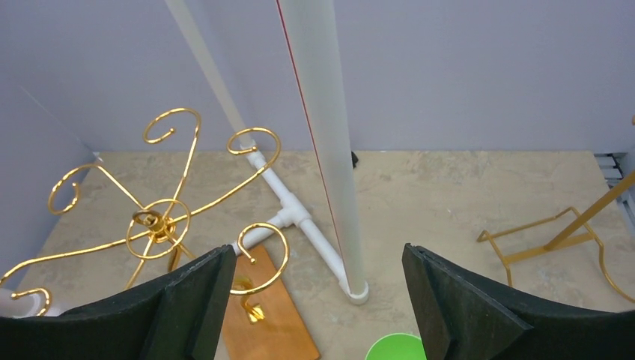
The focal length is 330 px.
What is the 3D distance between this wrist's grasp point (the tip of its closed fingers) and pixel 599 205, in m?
0.403

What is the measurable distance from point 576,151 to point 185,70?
0.762m

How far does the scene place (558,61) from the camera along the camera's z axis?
0.489 m

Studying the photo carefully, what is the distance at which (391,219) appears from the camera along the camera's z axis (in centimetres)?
60.3

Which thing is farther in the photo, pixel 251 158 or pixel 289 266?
pixel 251 158

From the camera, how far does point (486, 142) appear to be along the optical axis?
2.111 ft

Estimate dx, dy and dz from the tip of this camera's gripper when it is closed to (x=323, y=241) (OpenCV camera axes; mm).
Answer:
(2, 73, 420)

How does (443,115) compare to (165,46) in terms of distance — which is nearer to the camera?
(165,46)

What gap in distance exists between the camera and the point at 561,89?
1.733 ft

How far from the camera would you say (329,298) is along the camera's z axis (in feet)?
1.760

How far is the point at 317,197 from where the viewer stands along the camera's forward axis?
64.8 centimetres

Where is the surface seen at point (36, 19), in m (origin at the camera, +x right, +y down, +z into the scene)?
(-0.470, -0.269, 0.526)

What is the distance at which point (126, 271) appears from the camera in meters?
0.608

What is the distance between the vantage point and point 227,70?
55.8 cm

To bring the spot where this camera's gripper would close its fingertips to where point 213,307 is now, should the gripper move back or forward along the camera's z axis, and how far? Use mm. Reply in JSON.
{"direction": "back", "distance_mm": 34}

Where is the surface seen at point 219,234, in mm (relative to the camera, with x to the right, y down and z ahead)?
(-203, 97, 629)

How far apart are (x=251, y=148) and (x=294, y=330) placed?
0.351m

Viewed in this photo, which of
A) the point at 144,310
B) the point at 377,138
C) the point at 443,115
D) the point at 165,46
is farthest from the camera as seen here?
the point at 377,138

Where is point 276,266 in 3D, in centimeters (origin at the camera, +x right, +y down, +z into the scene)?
(-8.3, 14.5, 57.6)

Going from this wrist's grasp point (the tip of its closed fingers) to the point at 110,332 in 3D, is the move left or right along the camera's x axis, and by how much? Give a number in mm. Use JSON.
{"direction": "left", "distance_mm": 38}

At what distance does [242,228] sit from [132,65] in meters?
0.357

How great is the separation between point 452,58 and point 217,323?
0.517 m

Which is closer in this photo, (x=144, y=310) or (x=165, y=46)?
(x=144, y=310)

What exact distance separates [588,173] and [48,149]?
1104mm

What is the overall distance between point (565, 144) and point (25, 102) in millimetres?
1084

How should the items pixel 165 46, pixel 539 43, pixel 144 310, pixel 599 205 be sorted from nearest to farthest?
pixel 144 310, pixel 599 205, pixel 539 43, pixel 165 46

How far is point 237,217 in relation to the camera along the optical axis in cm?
64.5
